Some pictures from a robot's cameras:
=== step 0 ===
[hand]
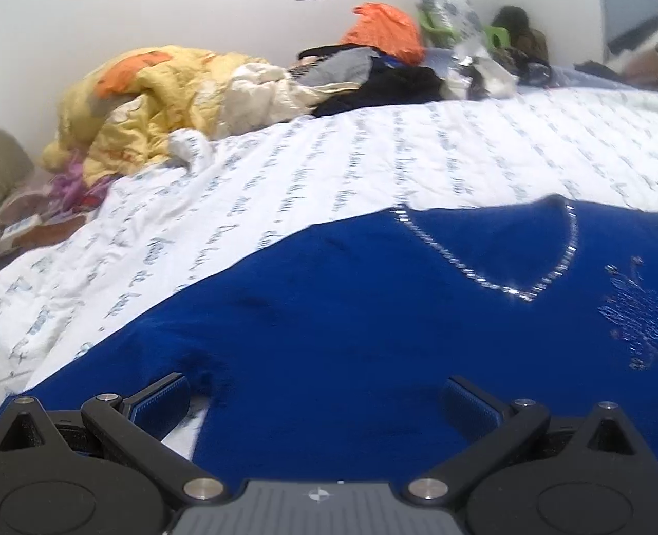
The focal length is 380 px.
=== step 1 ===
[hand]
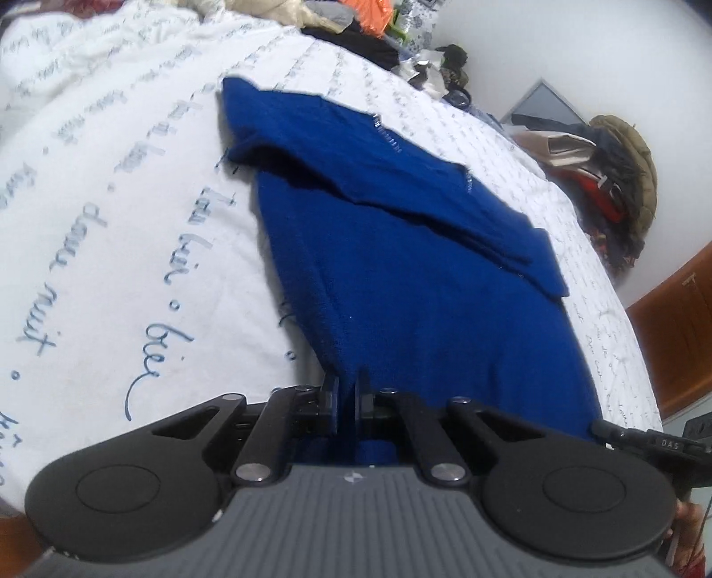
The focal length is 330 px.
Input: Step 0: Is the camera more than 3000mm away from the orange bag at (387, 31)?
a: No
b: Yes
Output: a
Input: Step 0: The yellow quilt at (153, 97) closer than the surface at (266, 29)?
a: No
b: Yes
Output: b
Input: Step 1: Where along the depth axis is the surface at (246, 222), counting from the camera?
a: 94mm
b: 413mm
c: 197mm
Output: c
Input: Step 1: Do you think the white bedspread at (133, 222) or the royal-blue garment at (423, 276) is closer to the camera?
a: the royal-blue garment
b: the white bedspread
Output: b
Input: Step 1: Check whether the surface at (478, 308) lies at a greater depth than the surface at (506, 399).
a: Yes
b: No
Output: a
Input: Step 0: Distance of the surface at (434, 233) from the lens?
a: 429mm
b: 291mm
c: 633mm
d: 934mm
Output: b
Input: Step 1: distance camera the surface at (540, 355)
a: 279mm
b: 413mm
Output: a
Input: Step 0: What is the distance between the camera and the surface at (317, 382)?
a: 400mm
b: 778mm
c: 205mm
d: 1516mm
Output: c
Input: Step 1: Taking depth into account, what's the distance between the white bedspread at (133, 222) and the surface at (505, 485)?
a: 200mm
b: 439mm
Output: a
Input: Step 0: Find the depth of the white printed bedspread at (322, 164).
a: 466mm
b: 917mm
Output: a
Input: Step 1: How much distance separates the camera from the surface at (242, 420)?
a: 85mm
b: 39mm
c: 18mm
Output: a
